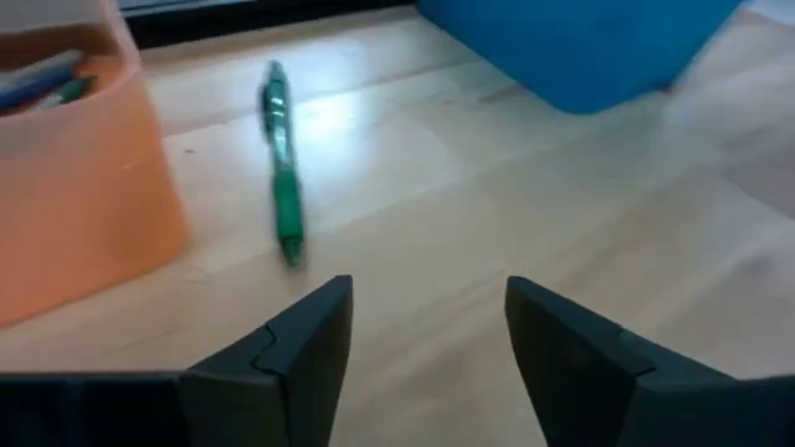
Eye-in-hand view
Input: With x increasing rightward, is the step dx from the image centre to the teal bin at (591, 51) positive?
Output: Yes.
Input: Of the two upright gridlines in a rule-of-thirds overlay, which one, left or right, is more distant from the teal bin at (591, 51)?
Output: Left.
